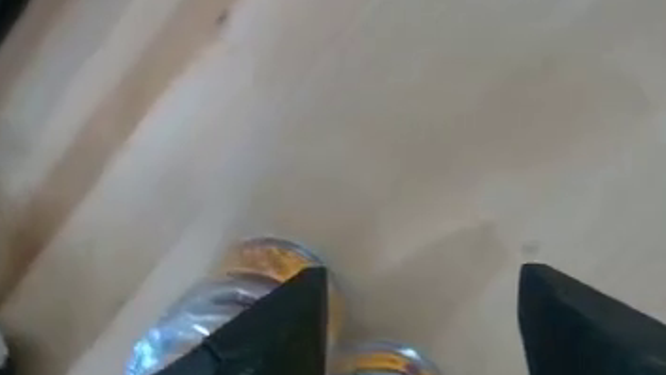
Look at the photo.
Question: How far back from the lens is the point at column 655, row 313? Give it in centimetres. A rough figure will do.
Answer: 16

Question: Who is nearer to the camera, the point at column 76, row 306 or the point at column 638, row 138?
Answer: point at column 638, row 138

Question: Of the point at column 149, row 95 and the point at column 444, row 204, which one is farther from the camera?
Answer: point at column 149, row 95

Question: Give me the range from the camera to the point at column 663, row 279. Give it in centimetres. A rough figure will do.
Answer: 16

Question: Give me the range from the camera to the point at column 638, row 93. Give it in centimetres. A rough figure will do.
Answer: 15

